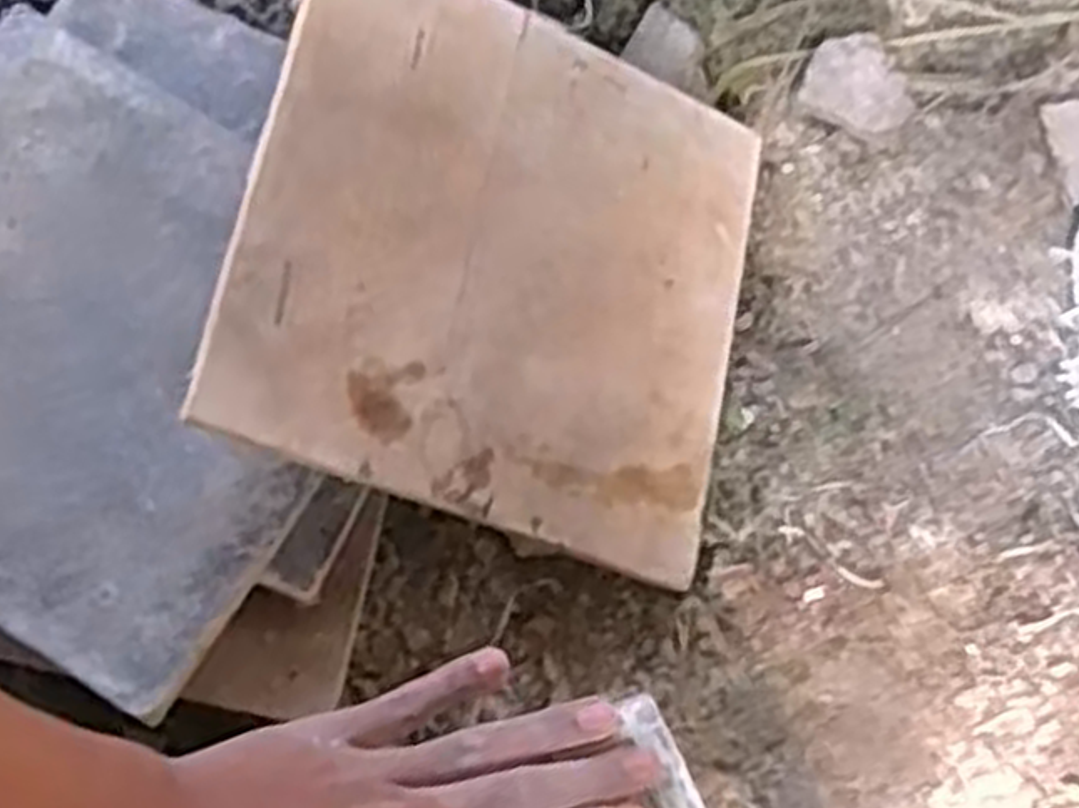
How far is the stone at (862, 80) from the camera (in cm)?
69.4
